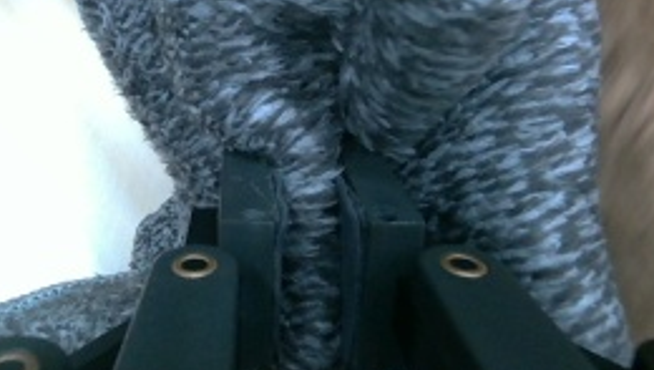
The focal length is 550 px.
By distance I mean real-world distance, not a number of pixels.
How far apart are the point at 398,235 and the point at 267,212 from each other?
0.018 meters

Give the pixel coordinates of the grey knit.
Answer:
[345, 31]

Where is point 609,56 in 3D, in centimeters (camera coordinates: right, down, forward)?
(9.2, -4.3, 19.0)

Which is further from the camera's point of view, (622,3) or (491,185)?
(622,3)

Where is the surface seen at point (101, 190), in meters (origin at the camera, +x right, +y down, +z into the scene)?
(-0.067, 0.002, 0.155)

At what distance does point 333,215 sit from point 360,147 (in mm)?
14

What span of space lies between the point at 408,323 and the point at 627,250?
0.404 ft

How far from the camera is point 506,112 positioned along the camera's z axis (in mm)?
89

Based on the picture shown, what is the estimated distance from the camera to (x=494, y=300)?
0.221ft

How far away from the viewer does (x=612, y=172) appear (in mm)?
180

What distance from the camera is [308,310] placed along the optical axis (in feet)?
0.290

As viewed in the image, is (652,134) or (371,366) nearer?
(371,366)

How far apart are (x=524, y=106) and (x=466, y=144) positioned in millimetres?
10

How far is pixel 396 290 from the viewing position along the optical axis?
0.259ft

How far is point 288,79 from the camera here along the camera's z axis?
8.8 centimetres

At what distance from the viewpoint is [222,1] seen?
0.085 meters

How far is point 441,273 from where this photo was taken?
0.234 feet

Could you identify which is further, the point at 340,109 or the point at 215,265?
the point at 340,109
